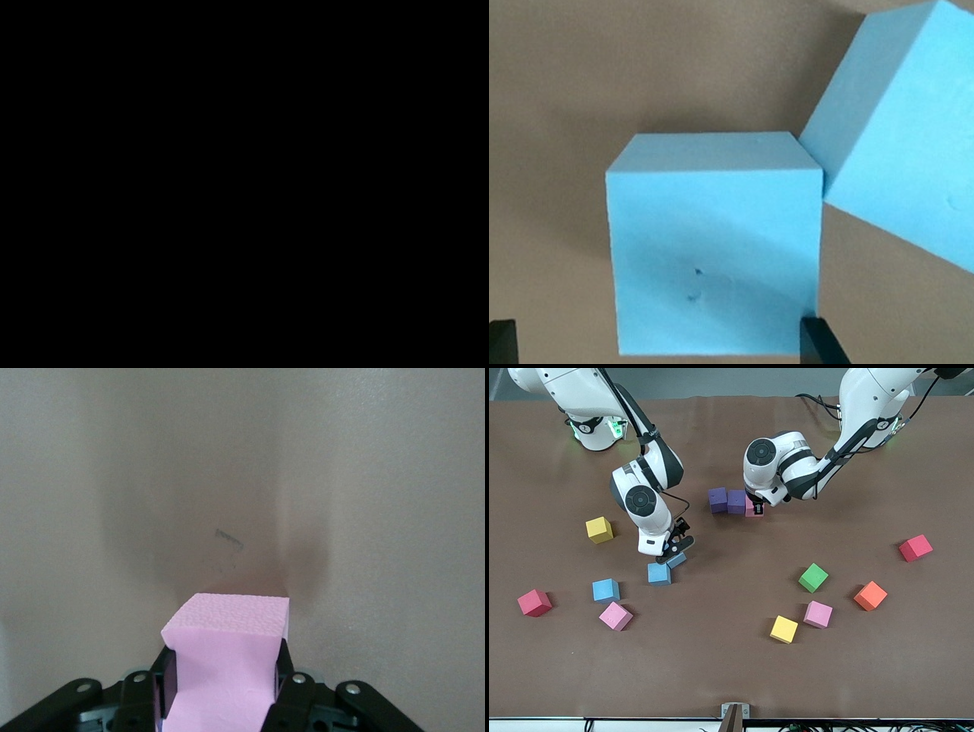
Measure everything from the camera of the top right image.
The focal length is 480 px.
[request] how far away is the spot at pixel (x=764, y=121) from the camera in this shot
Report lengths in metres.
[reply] Looks like 0.192 m.
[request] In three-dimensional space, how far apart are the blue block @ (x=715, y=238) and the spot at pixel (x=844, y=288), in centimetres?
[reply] It's about 9.5 cm.
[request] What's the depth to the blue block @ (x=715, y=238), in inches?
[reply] Maybe 5.5 in.
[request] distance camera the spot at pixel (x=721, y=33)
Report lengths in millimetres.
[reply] It's 182 mm away.
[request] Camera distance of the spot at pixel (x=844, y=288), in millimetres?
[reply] It's roughly 213 mm from the lens.
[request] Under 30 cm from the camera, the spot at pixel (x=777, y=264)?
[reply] Yes
